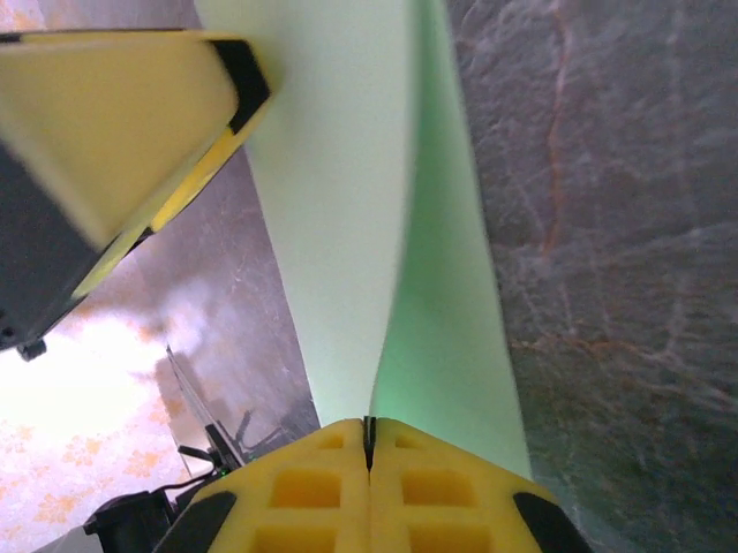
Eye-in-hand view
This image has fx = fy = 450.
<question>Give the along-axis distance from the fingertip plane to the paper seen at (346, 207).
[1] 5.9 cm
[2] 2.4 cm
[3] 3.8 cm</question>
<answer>3</answer>
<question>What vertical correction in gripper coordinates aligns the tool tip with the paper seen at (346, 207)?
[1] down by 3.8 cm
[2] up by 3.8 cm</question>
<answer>2</answer>
